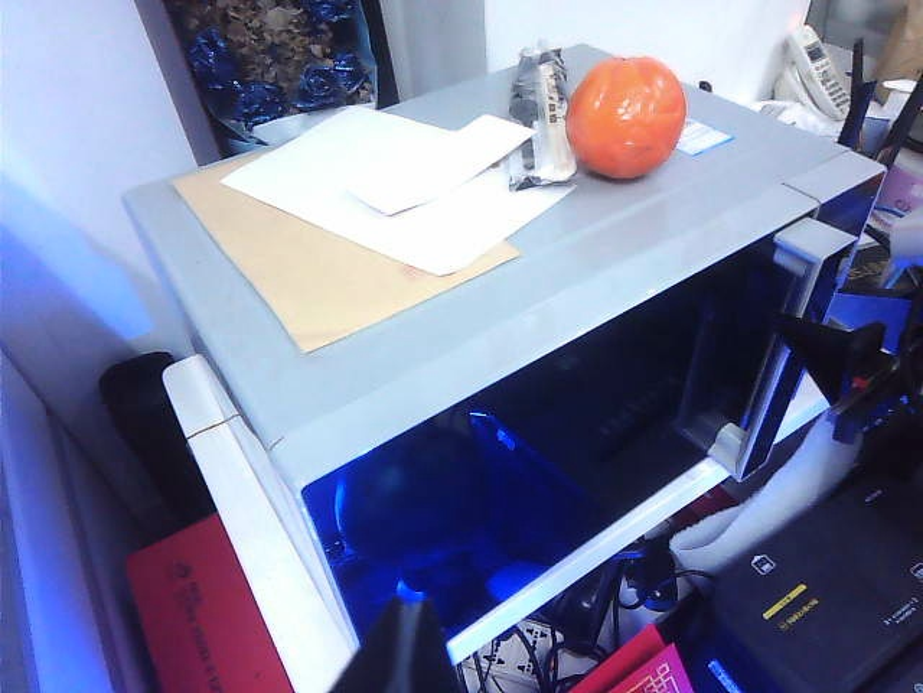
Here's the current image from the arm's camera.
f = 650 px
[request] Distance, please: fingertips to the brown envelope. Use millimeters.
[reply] 304
